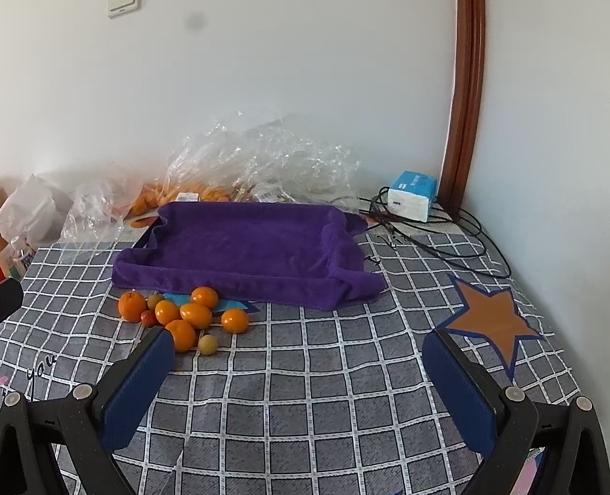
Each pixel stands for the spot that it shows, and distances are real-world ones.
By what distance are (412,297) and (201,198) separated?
0.44m

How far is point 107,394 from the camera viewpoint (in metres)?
0.06

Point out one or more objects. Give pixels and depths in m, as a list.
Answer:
- blue-white box (411, 194): 0.551 m

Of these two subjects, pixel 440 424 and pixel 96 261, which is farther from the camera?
pixel 96 261

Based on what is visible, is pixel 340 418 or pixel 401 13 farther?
pixel 401 13

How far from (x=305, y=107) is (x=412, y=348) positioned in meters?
0.53

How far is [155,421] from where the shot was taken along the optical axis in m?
0.23

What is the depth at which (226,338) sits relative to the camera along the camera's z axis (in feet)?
1.09

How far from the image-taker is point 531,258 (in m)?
0.44

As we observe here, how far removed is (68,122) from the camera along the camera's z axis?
20.66 inches

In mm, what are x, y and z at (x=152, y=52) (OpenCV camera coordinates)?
(-338, -437, 477)

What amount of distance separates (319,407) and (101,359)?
10.56 inches

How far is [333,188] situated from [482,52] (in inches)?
19.63

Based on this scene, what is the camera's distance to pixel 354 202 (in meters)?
0.60

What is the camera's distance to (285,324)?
354 mm

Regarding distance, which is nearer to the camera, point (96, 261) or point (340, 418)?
point (340, 418)

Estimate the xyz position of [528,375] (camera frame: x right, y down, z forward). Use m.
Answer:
(0.287, 0.164, 0.265)

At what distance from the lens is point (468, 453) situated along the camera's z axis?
0.660 ft
